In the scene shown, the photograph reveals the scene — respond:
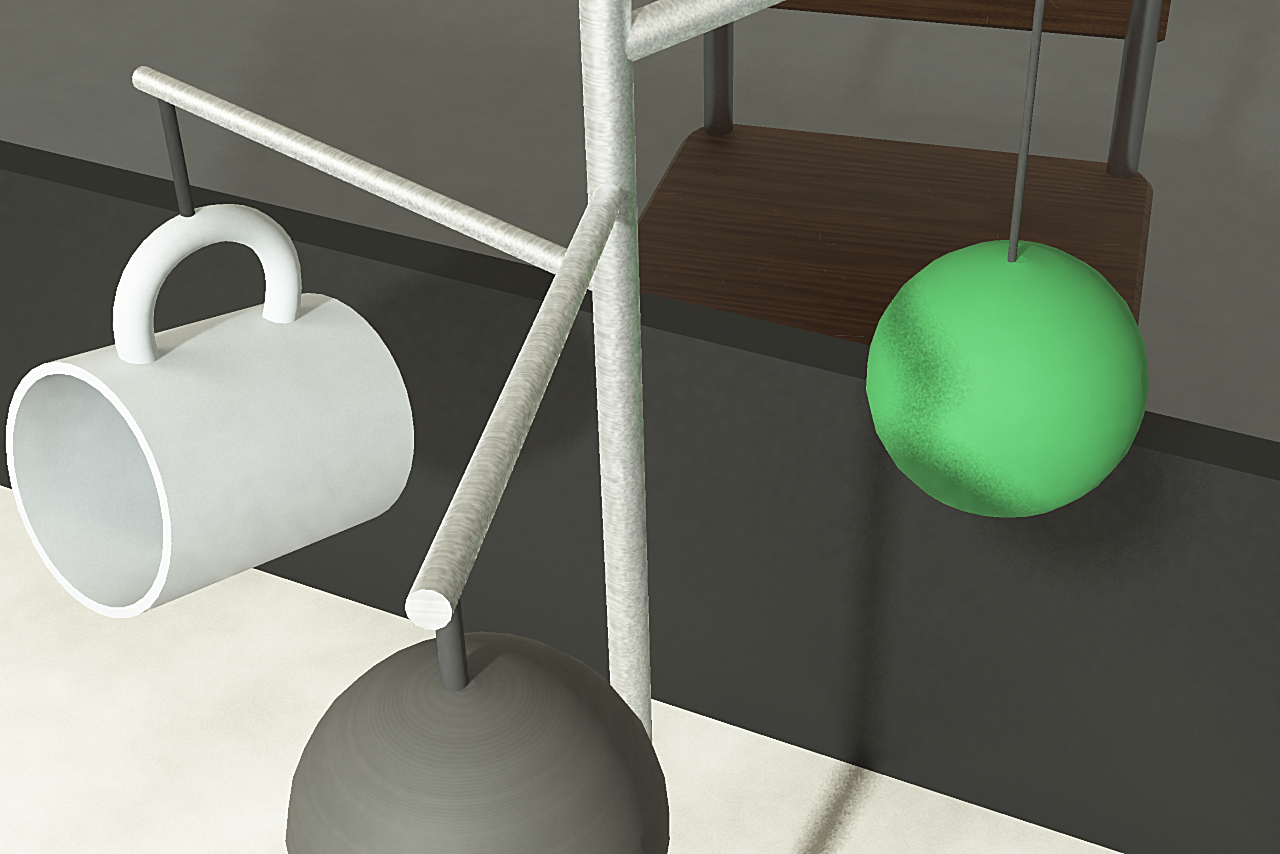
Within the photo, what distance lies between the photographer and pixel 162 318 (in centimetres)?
74.2

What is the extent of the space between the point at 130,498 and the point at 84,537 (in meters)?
0.020

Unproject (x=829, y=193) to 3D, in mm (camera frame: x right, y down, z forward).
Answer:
(171, -211, 1643)

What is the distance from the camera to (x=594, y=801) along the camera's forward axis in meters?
0.245

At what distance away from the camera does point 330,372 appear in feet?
1.636

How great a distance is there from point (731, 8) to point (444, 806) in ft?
0.579

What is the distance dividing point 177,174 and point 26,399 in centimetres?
7.7

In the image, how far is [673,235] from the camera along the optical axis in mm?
1588

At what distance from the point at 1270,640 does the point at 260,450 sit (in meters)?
0.326

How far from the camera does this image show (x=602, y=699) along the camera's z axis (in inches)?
10.10

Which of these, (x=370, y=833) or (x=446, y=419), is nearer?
(x=370, y=833)

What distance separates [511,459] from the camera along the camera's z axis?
10.41 inches

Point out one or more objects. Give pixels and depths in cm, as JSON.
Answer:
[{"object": "ball", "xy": [1007, 379], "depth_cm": 40.6}]

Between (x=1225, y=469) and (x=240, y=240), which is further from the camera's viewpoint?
(x=1225, y=469)

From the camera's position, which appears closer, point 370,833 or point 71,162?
point 370,833

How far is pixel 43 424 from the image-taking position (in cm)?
49.7

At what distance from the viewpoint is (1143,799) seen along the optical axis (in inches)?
25.39

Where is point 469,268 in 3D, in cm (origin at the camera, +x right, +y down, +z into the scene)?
(-6.2, -5.8, 66.4)
